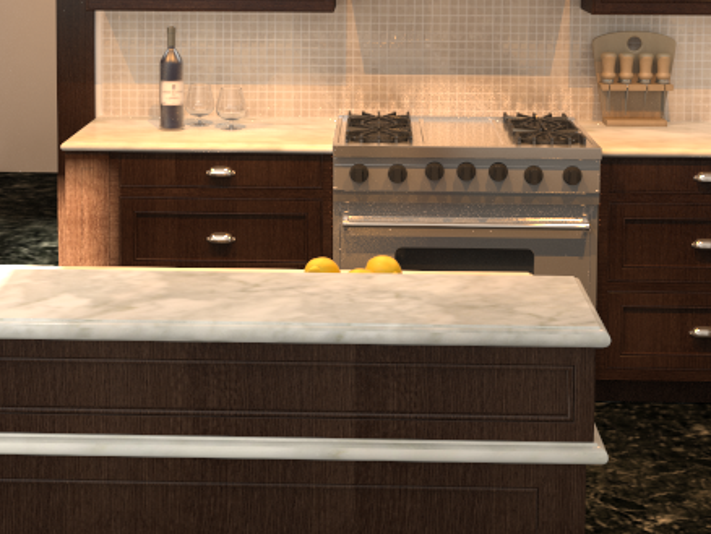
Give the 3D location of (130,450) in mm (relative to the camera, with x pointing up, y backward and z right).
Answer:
(-279, -2297, -349)

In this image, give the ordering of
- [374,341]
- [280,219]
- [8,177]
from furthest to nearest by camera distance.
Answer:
[8,177] > [280,219] > [374,341]

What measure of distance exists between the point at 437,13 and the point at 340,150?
868 mm

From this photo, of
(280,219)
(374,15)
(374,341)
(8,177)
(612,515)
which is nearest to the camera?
(374,341)

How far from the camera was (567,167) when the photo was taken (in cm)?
487

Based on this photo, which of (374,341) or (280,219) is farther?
(280,219)

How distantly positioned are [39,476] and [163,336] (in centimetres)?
30

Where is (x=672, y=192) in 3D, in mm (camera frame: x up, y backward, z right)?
(256, -4946, 1085)

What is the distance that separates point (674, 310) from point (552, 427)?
2.88 m

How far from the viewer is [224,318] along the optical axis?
7.45ft

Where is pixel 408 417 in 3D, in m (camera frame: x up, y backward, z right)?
(-0.23, -2.30, 0.08)

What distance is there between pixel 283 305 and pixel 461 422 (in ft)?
1.10

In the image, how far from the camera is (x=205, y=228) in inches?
198

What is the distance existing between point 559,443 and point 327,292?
443 millimetres

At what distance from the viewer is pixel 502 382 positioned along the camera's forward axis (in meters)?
2.29

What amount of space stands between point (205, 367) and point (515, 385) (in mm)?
482

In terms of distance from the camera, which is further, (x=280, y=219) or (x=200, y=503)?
(x=280, y=219)

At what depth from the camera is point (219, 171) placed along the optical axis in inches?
194

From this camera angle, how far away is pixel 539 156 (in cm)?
485

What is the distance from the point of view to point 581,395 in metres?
2.28

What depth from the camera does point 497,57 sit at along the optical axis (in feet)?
17.8

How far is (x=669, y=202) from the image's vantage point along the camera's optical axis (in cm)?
496

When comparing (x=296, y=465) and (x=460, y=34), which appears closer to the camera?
(x=296, y=465)
